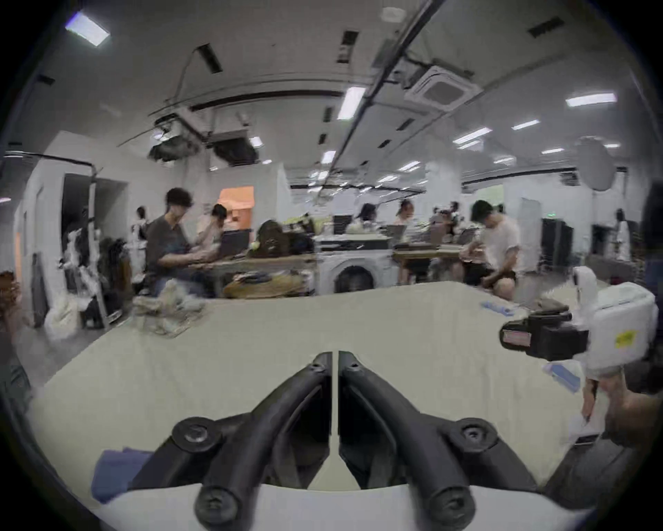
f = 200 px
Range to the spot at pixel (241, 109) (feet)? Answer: 15 ft
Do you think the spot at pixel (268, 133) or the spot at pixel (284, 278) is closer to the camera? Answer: the spot at pixel (284, 278)
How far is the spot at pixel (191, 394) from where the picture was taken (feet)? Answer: 1 ft
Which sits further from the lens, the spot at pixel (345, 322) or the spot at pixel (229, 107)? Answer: the spot at pixel (229, 107)
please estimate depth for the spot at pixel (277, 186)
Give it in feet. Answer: 19 ft
